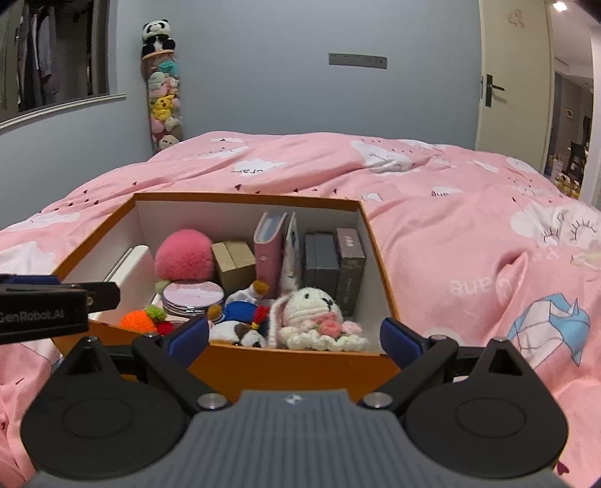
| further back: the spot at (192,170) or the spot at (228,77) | spot at (228,77) |
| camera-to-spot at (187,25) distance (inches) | 62.7 |
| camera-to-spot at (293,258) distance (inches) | 11.1 |
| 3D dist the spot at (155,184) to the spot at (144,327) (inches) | 21.2 |
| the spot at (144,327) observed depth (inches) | 8.4 |
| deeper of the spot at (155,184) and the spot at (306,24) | spot at (306,24) |
